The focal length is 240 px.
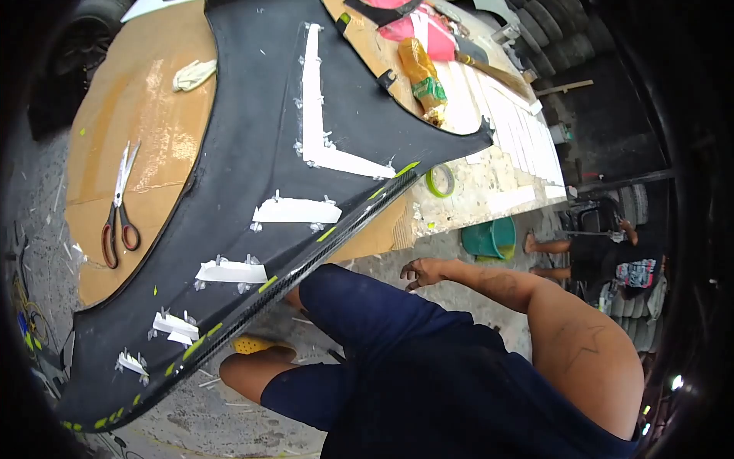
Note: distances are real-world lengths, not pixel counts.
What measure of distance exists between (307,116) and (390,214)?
26.8 centimetres

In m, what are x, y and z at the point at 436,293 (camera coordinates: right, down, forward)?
(0.388, 0.356, 1.249)

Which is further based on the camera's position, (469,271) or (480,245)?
(480,245)

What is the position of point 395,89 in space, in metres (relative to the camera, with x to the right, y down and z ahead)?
(0.074, -0.364, 0.534)

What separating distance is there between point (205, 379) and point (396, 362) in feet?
2.99

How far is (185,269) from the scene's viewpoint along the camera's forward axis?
30.0 cm

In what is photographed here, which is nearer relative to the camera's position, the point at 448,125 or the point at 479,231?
the point at 448,125

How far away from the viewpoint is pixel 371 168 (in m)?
0.43

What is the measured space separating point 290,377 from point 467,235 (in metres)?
1.23

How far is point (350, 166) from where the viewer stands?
1.387 ft

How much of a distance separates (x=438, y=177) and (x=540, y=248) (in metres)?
1.79

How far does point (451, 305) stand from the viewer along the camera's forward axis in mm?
1284

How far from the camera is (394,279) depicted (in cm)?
112.2

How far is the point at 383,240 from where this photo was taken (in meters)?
0.48

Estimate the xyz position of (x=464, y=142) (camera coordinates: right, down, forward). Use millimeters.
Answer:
(225, -199, 483)

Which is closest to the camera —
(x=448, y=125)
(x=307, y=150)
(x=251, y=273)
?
(x=251, y=273)

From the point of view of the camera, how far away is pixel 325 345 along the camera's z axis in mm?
947

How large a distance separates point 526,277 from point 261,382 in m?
0.55

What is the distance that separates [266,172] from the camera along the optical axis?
377 mm

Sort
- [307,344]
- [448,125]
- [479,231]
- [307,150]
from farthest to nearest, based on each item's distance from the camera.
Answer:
1. [479,231]
2. [307,344]
3. [448,125]
4. [307,150]

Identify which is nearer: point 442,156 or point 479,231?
point 442,156

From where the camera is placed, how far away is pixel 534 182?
2.753 feet

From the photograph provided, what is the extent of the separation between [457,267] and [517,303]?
16.1cm
